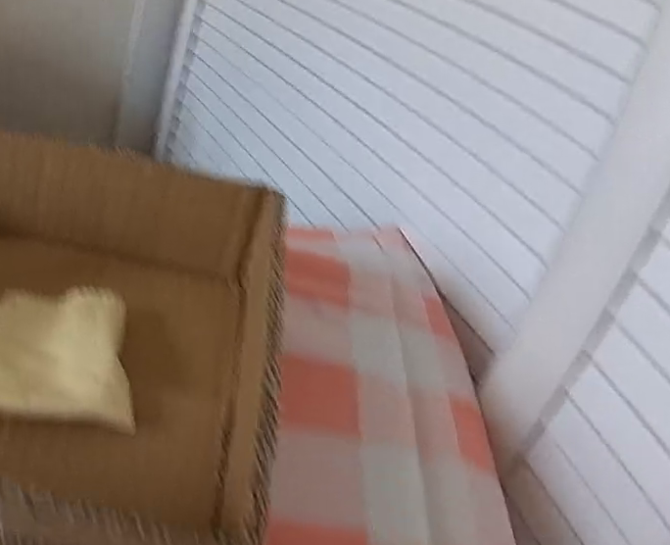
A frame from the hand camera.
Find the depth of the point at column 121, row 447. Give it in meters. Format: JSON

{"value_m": 0.263}

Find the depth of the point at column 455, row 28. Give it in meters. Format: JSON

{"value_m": 0.504}

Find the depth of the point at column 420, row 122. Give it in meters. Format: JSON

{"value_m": 0.540}

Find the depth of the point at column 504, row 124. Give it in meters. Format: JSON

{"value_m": 0.464}

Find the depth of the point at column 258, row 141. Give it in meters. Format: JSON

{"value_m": 0.778}

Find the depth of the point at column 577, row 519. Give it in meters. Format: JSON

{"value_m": 0.353}

